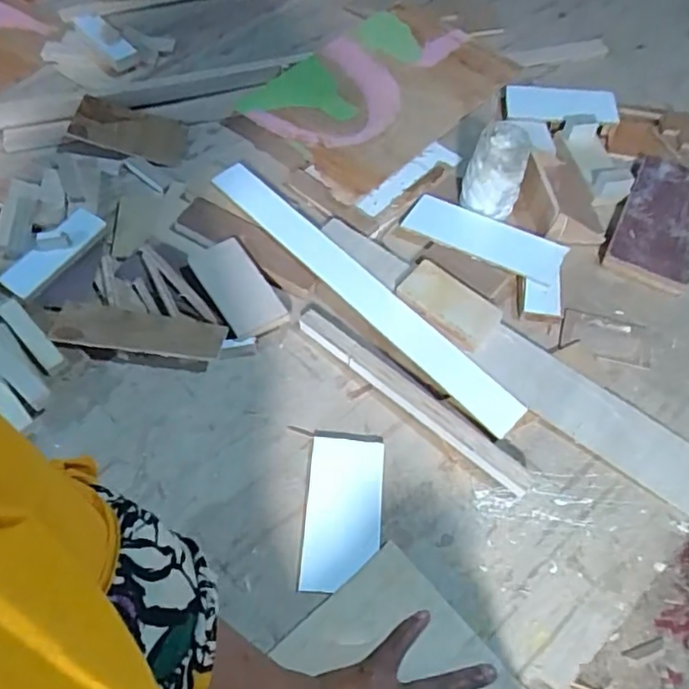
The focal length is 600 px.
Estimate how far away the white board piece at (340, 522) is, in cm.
53.0
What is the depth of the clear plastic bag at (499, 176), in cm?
68.7
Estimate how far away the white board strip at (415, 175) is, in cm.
74.8
